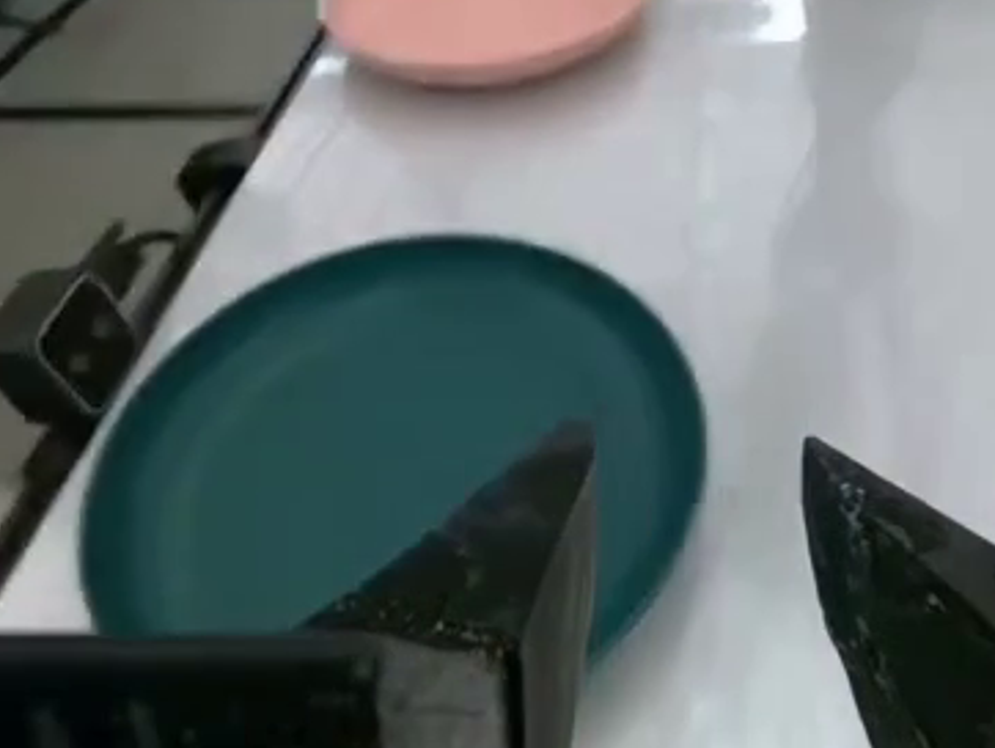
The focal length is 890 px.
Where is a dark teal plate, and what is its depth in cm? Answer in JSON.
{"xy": [386, 375], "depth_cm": 32.9}
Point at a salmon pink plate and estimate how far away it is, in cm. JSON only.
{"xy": [482, 1], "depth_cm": 53.2}
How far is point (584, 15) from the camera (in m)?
0.506
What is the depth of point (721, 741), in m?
0.243
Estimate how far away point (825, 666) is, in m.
0.254
